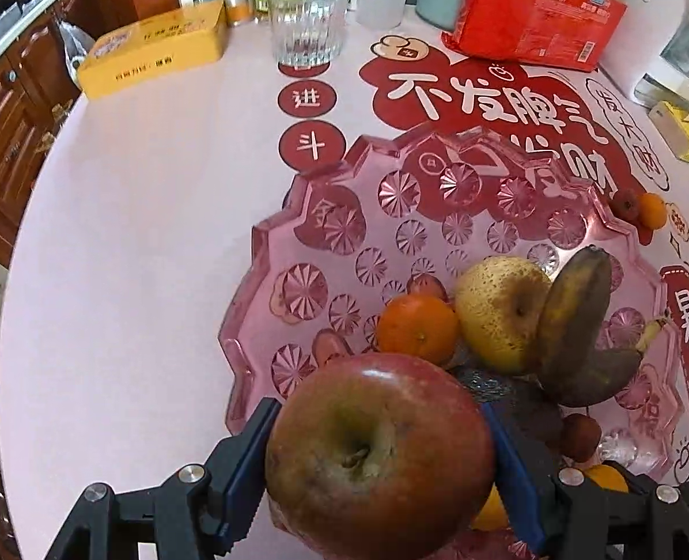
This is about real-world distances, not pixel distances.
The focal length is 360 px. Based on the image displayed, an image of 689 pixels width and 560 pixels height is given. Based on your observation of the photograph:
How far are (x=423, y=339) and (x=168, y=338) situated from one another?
0.533 feet

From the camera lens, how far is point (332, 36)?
0.323m

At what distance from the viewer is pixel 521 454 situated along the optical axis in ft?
0.247

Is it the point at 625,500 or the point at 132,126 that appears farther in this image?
the point at 132,126

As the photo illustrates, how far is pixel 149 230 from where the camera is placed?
245mm

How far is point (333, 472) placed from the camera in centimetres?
7.4

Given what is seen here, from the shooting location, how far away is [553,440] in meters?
0.152

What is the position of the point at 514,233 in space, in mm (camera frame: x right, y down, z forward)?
(117, -35, 226)

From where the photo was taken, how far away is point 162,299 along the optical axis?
8.83 inches

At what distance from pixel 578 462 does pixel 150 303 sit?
11.63 inches

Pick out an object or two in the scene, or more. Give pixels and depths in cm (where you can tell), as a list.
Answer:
- pink glass fruit bowl (287, 246)
- big red apple (379, 460): 7.2 cm
- yellow pear (500, 310): 17.0 cm

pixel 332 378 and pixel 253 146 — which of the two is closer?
pixel 332 378

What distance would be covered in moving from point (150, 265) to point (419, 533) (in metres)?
0.242

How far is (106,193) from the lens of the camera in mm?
259

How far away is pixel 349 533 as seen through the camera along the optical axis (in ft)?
0.221

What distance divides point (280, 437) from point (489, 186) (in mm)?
203

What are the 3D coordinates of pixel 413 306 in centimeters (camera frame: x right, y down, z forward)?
(3.7, 1.4, 18.7)

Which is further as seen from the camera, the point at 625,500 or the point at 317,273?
the point at 317,273
